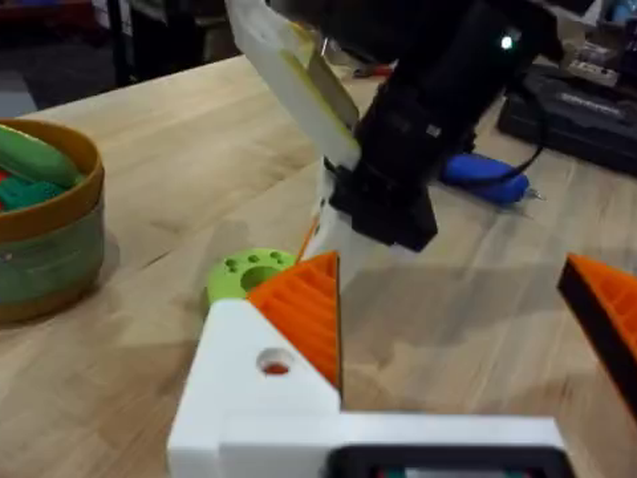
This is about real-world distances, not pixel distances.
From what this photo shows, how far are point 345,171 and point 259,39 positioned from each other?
0.08 metres

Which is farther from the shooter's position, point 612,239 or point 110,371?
point 612,239

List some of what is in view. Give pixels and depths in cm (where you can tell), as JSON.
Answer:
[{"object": "blue screwdriver", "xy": [483, 175]}, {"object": "bucket", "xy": [9, 252], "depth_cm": 30.3}, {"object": "green disc", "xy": [244, 275], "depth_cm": 39.4}]

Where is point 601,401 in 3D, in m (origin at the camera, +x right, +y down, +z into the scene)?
(0.212, 0.122, 0.353)

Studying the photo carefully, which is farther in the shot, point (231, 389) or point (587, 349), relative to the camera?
point (587, 349)

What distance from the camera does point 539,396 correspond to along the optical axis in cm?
35.1

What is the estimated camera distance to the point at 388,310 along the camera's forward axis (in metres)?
0.41

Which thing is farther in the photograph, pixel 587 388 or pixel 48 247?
pixel 587 388

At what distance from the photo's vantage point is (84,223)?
33.6cm

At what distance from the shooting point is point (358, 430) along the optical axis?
0.09 meters

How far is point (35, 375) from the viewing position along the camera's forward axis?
319 millimetres

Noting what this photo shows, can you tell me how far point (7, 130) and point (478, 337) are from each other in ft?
1.26

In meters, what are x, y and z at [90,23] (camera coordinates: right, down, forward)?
(-1.456, -1.382, 3.172)

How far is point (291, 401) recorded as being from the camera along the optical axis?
97 mm

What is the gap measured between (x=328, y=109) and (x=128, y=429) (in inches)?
8.80

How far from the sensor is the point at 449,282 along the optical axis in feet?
1.46

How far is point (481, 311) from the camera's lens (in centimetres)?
41.7

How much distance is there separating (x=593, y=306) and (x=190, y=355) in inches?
10.75
